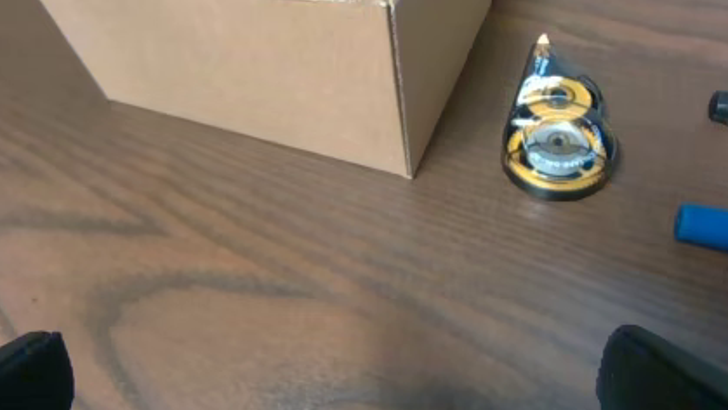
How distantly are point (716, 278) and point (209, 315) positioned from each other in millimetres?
198

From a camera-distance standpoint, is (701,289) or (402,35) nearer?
(402,35)

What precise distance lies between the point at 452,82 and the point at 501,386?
5.84 inches

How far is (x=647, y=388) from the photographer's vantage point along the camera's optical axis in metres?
0.085

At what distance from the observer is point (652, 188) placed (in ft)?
0.803

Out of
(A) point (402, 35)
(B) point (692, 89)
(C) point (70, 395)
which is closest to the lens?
(C) point (70, 395)

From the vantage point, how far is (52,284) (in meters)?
0.256

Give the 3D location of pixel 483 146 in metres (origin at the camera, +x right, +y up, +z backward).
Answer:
(0.056, 0.028, -0.268)

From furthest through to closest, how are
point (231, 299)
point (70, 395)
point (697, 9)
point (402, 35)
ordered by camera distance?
point (697, 9), point (231, 299), point (402, 35), point (70, 395)

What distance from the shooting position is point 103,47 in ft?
0.892

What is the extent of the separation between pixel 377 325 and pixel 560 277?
74 mm

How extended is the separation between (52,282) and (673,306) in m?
0.261

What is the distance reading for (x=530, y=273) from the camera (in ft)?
0.754

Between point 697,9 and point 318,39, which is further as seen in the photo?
point 697,9

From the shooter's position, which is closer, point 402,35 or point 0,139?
point 402,35

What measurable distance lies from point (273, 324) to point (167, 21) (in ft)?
0.442

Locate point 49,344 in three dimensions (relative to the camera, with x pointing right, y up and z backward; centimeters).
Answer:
(-5.1, -2.3, -8.9)

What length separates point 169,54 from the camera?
0.831 ft

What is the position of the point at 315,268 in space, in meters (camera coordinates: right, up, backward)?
(-0.021, -0.027, -0.243)

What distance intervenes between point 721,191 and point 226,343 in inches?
8.33

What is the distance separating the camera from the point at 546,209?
0.804 ft

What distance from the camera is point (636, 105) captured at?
0.886 ft

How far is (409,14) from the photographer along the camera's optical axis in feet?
0.650
